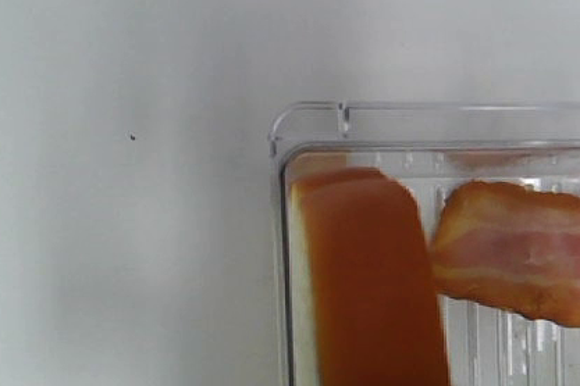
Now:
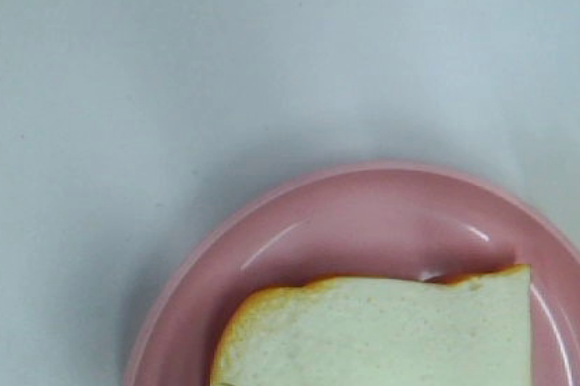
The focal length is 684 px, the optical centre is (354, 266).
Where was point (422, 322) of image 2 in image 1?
out of view
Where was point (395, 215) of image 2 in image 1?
out of view
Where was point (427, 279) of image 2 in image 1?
out of view
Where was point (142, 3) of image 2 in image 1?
out of view
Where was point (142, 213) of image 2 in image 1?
out of view
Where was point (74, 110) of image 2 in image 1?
out of view
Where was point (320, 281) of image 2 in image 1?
out of view
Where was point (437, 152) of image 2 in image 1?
out of view
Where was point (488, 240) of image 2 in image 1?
out of view
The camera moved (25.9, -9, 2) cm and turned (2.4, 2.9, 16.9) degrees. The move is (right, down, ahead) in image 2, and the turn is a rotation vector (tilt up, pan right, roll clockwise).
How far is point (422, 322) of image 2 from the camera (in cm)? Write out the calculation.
In image 1: out of view, so can't triangulate
Depth by eye ≈ 27.3 cm
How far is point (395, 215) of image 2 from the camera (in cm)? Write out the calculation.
In image 1: out of view, so can't triangulate
Depth by eye ≈ 28.7 cm
